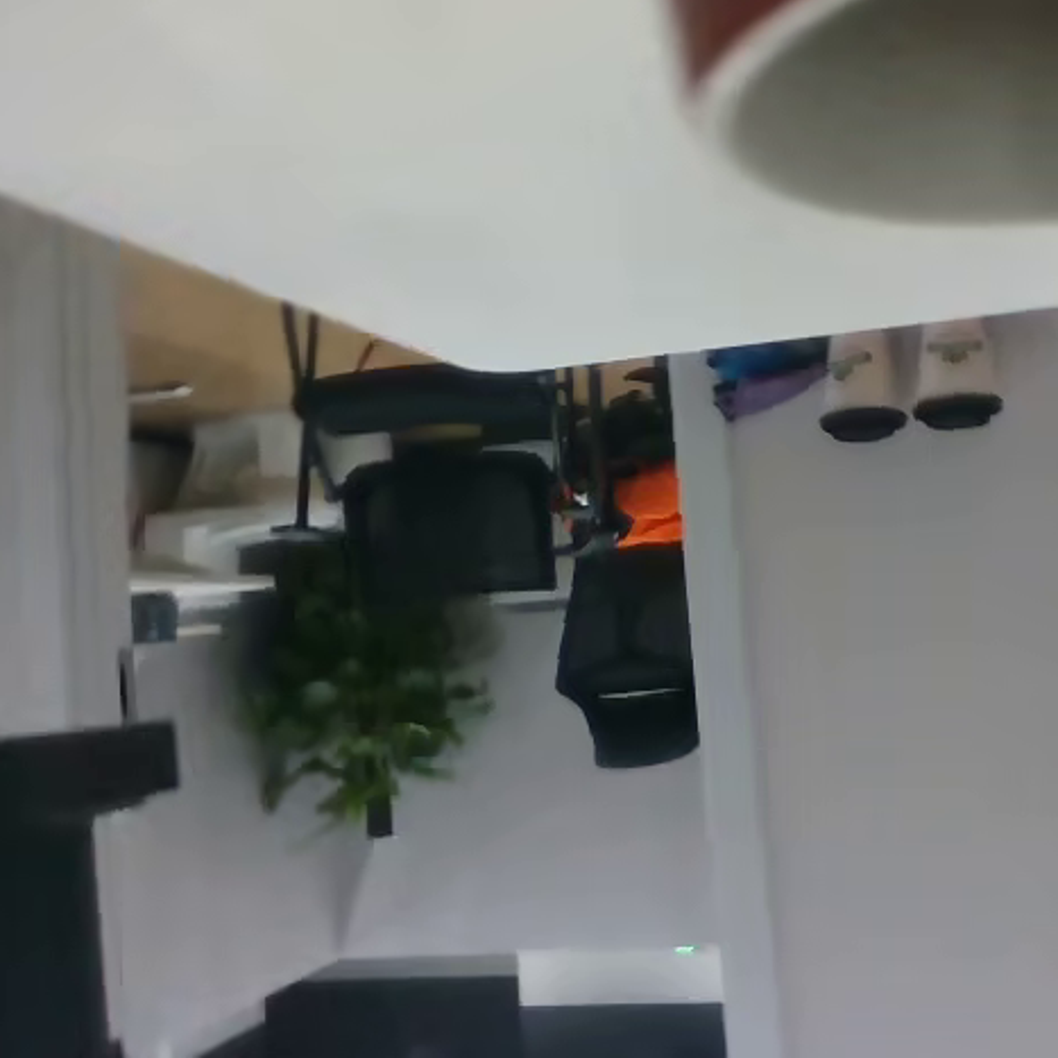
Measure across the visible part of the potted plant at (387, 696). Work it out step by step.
Actual size ≈ 58.1 cm
Edges: (259, 663), (472, 718)
Apparent size = sqrt((472 - 259)^2 + (718 - 663)^2) = 220 px
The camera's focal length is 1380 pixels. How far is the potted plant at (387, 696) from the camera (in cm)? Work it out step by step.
Depth = focal length * actual size / apparent size = 1380 * 58.1 / 220 = 364.4 cm
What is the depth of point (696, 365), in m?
1.789
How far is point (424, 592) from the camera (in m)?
3.188
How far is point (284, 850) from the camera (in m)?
3.799
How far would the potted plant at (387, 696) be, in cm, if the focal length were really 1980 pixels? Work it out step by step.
Depth = focal length * actual size / apparent size = 1980 * 58.1 / 220 = 522.9 cm
